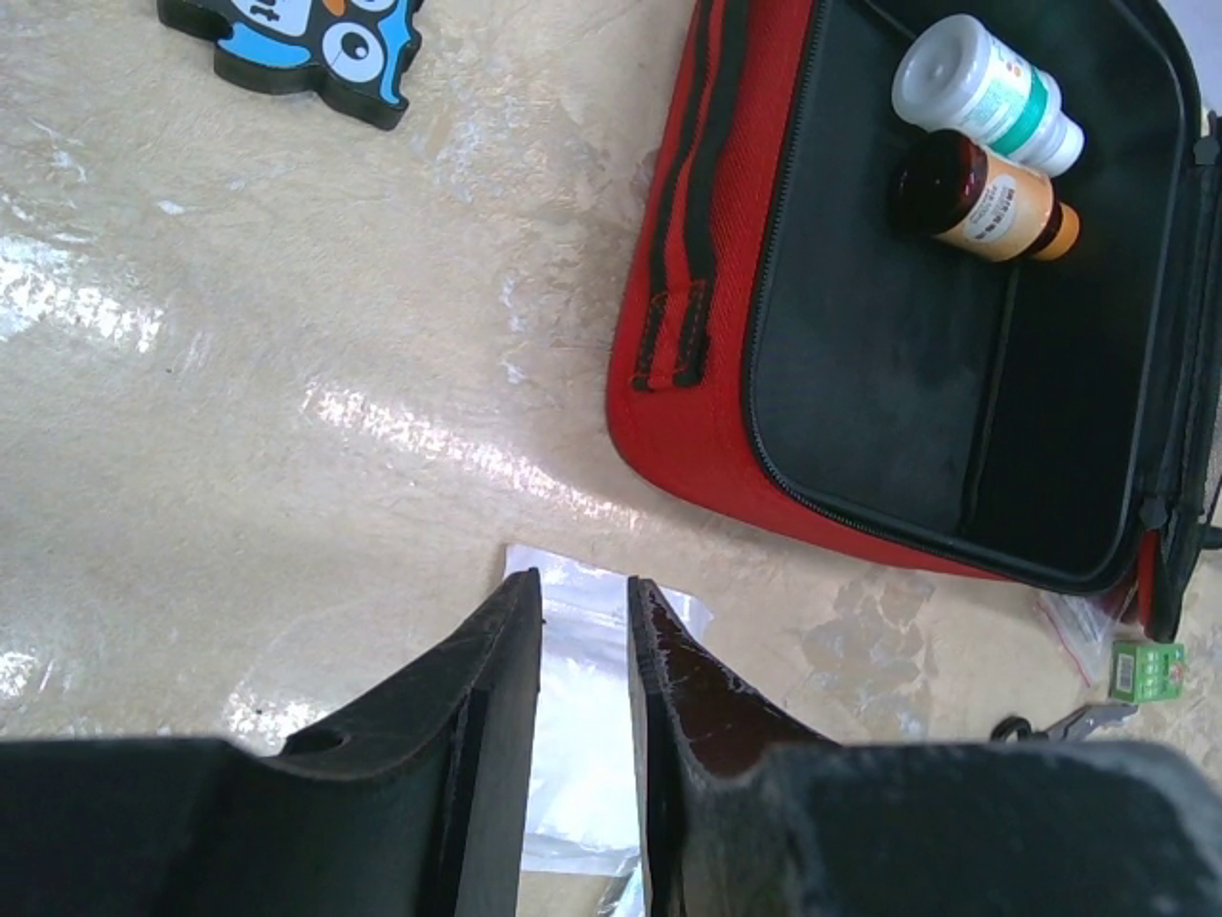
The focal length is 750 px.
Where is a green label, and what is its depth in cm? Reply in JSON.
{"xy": [1024, 128], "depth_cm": 33.4}
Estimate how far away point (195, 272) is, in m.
0.22
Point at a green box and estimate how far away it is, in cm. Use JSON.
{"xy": [1148, 669], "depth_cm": 46.2}
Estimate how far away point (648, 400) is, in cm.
25.3
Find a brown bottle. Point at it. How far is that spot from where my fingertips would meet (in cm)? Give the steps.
Where the fingertips would meet: at (582, 587), depth ≈ 14.8 cm
Brown bottle: at (961, 195), depth ≈ 31.5 cm
Ahead = object depth - fingertip depth = 31.5 - 14.8 = 16.7 cm
Right of the fingertips ≈ 15.2 cm
Down from the fingertips ≈ -13.9 cm
Total distance = √(ahead² + right² + down²) = √(16.7² + 15.2² + (-13.9)²) = 26.5 cm
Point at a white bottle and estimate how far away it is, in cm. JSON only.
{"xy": [961, 81], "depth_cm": 31.5}
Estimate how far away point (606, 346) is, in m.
0.29
